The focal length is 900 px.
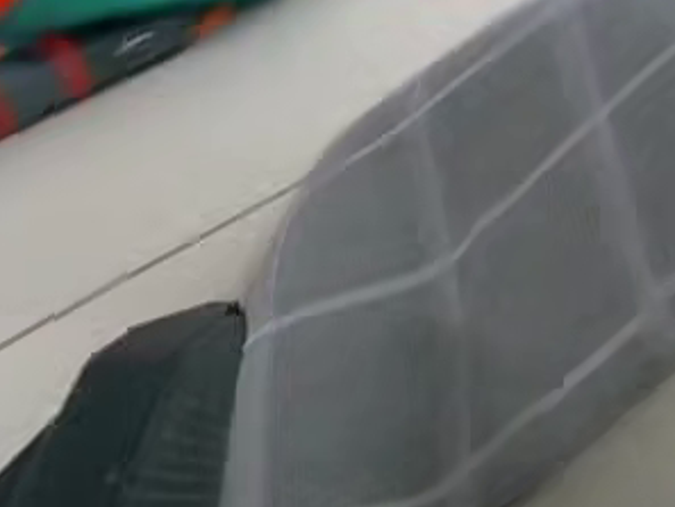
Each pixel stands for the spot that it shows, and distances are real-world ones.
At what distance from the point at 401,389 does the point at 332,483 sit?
0.061 ft

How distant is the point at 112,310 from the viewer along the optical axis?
0.762 ft

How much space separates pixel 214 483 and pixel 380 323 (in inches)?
2.95

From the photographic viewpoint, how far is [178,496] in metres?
0.076

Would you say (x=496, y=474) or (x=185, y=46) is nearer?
(x=496, y=474)

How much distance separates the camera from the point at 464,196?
173 mm

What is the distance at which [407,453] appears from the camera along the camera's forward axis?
13.6cm

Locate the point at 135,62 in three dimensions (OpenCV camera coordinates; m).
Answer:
(-0.088, -0.084, 0.408)

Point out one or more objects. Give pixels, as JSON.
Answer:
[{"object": "pouch", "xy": [555, 212]}]

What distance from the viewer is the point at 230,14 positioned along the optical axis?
0.454 meters

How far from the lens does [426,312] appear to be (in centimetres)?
15.6

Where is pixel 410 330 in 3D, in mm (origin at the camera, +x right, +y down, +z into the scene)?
(13, 13, 155)

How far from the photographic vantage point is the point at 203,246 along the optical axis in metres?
0.243

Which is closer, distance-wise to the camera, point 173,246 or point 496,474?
point 496,474

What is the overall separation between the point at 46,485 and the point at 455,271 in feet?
0.334

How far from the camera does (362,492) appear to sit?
0.136m

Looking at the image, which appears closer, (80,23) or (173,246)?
(173,246)

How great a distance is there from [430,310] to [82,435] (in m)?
0.094
